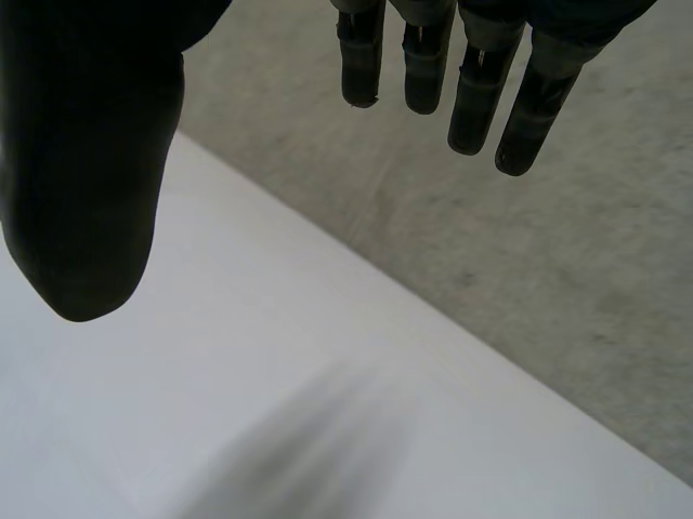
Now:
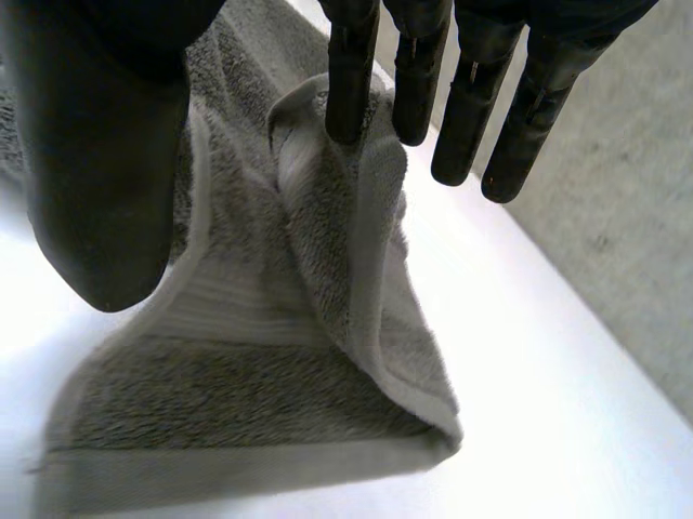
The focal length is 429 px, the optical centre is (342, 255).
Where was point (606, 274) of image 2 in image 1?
[478, 303]
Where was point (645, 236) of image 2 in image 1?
[496, 263]
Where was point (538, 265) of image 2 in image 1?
[421, 315]
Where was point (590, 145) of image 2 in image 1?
[428, 198]
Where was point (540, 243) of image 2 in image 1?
[418, 291]
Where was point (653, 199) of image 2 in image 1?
[490, 232]
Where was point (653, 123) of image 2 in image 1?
[468, 171]
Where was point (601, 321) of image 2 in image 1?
[489, 345]
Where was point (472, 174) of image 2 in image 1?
[341, 247]
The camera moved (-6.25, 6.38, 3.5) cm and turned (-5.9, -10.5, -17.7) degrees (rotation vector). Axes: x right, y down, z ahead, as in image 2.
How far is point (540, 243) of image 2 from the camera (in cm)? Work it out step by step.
Same point in image 1: (418, 291)
Lens distortion: small
Corrected for the turn = (418, 291) rotated by (5.9, 10.5, 17.7) degrees = (492, 283)
Shift in x = 492 - 540 = -48 px
Pixels from centre = 492 - 342 = 150 px
Depth = (focal length * move right - pixels from centre * move ahead) / shift = (429 * (-6.25) - 150 * 3.5) / (-48) = (-2681.25 - 525) / (-48) = -3206.25 / (-48) = 66.8 cm
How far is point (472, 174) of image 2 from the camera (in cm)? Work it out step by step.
Same point in image 1: (341, 247)
Lens distortion: small
Corrected for the turn = (341, 247) rotated by (5.9, 10.5, 17.7) degrees = (429, 215)
Shift in x = 429 - 472 = -43 px
Pixels from centre = 429 - 342 = 87 px
Depth = (focal length * move right - pixels from centre * move ahead) / shift = (429 * (-6.25) - 87 * 3.5) / (-43) = (-2681.25 - 304.5) / (-43) = -2985.75 / (-43) = 69.4 cm
